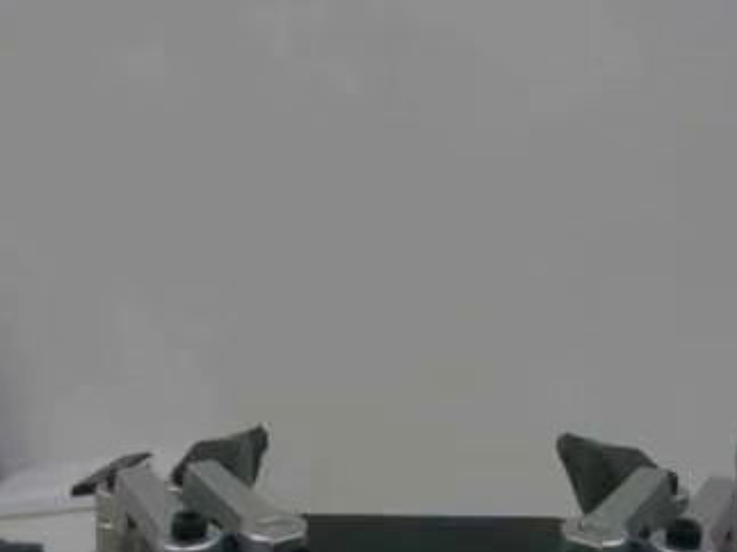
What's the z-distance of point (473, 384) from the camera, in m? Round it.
0.69 metres

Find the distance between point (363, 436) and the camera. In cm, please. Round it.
72 centimetres

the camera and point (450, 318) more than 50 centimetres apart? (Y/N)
Y

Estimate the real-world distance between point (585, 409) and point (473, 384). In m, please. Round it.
0.10 metres

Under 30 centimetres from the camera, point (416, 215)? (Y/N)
N

